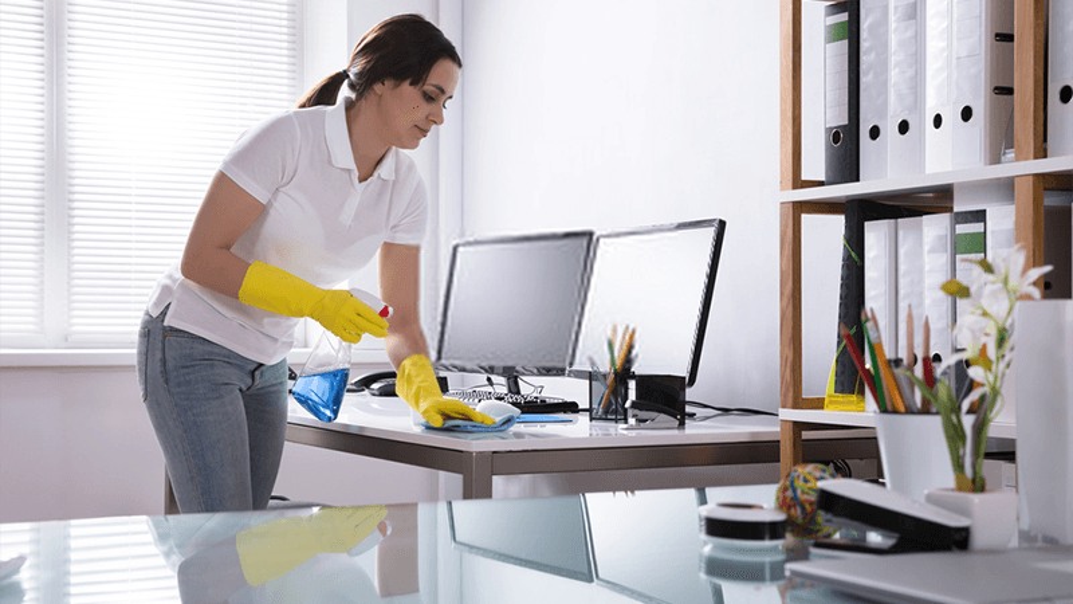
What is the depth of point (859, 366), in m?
0.936
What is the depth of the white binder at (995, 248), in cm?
134.4
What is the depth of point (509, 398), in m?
2.180
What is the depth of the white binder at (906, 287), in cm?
152.1
